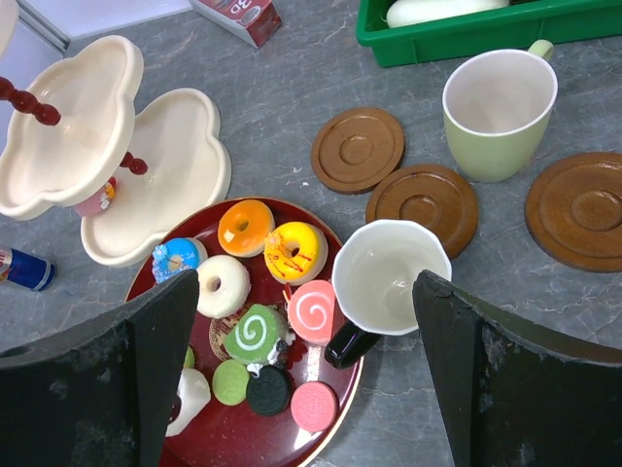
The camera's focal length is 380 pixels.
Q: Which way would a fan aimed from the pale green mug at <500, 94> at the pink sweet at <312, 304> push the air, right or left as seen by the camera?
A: left
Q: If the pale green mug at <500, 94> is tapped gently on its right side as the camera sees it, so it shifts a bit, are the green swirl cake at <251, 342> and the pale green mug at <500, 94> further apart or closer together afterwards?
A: closer together
